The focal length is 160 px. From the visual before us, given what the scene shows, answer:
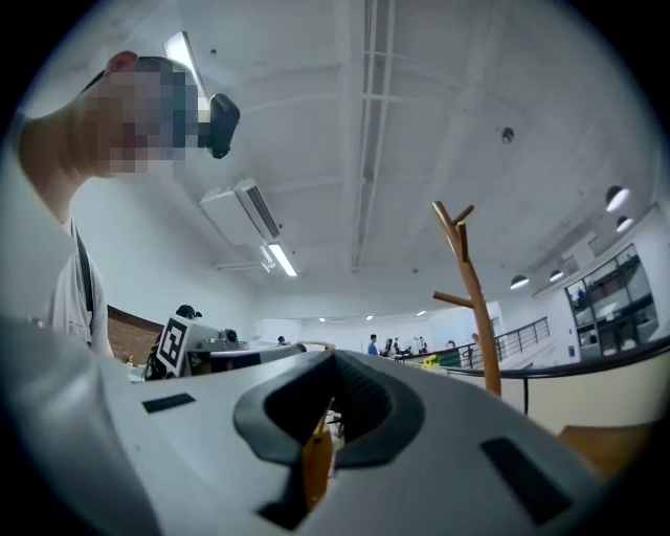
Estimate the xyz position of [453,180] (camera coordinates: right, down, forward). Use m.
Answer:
(2.019, -1.502, 2.114)

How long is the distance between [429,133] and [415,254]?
3.151 meters

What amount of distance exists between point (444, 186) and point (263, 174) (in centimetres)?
291.2

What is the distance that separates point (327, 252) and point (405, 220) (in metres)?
1.933

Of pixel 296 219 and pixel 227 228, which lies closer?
pixel 227 228

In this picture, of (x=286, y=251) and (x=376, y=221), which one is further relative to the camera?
(x=286, y=251)

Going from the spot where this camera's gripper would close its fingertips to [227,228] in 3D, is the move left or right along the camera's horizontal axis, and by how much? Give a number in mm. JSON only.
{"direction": "left", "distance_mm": 1526}

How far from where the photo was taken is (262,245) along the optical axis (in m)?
2.369

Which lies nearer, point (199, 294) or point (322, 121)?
point (322, 121)

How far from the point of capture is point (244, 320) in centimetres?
379.4

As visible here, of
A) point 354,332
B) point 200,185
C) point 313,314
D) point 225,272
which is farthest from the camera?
point 354,332

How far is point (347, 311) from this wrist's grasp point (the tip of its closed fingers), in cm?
414.4

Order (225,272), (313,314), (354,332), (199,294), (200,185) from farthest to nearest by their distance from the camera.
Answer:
(354,332)
(313,314)
(225,272)
(199,294)
(200,185)

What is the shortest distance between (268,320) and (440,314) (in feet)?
21.588

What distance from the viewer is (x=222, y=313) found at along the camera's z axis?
301.5cm

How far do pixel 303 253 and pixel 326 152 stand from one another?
7.881ft

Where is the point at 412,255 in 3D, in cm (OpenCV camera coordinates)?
(220.5, -35.2, 421.8)

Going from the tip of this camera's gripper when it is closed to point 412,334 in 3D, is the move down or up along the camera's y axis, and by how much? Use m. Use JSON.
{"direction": "down", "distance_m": 2.462}

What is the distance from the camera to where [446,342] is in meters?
5.231

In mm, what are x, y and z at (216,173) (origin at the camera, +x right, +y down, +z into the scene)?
(-1690, -1348, 1711)

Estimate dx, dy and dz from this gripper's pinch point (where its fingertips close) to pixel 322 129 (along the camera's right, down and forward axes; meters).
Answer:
(-0.145, -1.723, 1.419)

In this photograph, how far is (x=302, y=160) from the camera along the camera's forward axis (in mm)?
1868

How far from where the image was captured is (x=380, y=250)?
398.7 centimetres

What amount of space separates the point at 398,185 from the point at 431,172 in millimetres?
594

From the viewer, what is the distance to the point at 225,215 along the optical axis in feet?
5.670

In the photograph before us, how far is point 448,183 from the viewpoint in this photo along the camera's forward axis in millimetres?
2173

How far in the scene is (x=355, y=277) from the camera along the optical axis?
4.426 m
